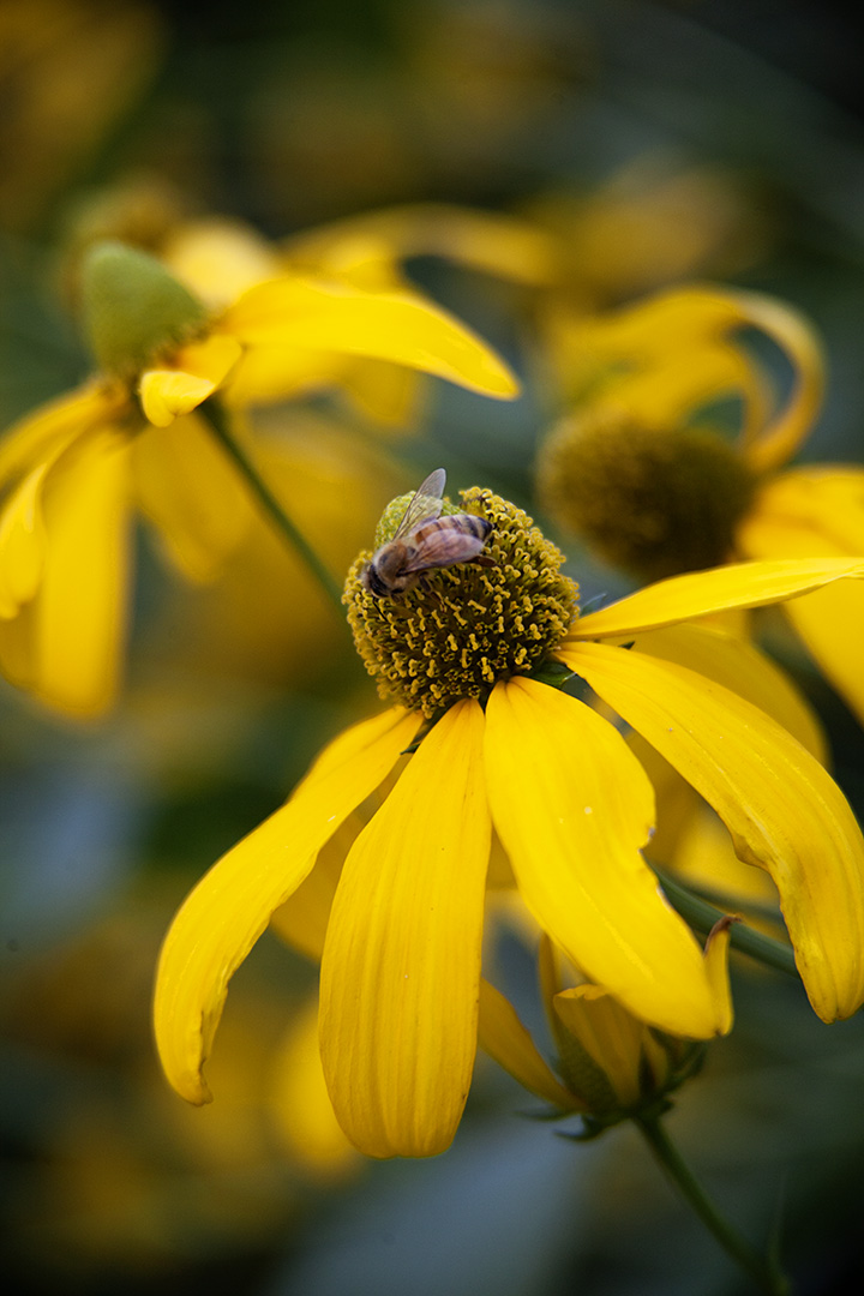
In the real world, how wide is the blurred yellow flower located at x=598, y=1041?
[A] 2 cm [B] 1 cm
A
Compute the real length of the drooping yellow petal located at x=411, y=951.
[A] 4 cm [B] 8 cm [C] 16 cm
A
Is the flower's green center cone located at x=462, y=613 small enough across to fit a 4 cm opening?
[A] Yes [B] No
A
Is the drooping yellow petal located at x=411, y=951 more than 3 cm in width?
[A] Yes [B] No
B
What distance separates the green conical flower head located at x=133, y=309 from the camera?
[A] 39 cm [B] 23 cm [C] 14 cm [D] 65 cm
B
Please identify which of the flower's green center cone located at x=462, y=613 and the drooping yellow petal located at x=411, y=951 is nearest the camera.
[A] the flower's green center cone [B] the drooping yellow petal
B
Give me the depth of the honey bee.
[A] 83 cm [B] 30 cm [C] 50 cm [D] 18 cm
D
